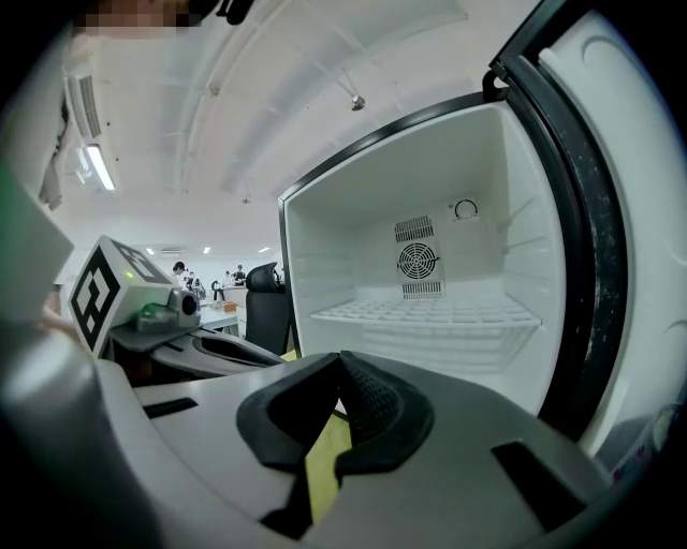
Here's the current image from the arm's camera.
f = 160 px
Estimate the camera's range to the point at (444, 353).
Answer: 307 millimeters
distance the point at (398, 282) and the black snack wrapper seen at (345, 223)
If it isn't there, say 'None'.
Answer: None
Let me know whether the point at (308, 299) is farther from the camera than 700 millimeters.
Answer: No
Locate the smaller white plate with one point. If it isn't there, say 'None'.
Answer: None
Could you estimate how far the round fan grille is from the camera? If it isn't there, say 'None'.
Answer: 343 millimeters
